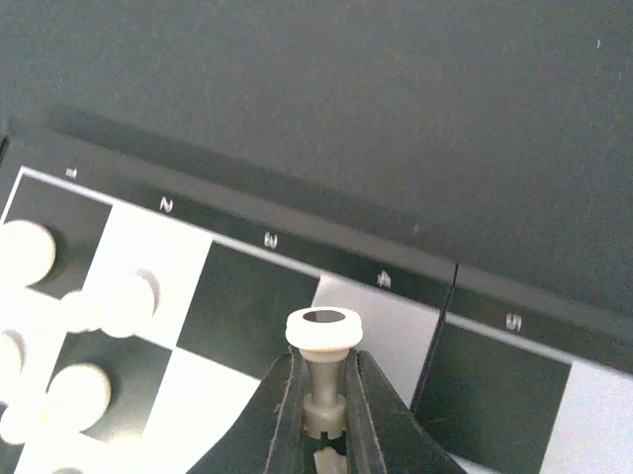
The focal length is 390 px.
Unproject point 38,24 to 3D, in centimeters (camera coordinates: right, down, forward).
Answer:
(-9.7, -7.6, 13.5)

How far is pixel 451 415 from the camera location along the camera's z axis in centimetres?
9.4

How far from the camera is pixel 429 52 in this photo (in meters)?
0.118

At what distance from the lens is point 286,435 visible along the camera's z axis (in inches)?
2.39

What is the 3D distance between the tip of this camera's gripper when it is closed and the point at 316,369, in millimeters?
9

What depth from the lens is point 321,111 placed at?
121 millimetres

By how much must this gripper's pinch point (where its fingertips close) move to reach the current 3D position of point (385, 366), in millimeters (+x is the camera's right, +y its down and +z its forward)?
(16, -1, 2)

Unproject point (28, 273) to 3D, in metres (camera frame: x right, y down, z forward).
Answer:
(-0.078, 0.010, 0.104)

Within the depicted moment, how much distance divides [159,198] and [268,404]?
6.8cm

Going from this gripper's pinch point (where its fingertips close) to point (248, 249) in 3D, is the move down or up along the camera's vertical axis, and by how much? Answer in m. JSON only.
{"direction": "up", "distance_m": 0.030}

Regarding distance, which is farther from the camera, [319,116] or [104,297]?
[319,116]

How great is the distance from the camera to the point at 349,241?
0.333ft

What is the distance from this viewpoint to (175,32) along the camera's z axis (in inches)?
5.07

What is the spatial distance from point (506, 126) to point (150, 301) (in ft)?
0.370

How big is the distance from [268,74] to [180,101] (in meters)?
0.030

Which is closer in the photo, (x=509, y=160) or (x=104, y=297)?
(x=104, y=297)

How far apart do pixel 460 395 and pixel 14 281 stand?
0.123 metres

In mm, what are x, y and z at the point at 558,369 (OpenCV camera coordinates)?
(59, 32, 93)

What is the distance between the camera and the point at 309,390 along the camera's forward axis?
0.095m

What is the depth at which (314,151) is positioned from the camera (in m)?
0.120

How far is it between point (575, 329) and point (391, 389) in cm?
5.5

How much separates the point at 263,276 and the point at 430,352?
0.047 meters

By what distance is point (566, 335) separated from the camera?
9.3cm

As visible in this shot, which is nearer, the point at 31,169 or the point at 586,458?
the point at 586,458

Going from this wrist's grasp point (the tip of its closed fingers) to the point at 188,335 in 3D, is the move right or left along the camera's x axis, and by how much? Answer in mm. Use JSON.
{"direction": "left", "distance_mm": 36}
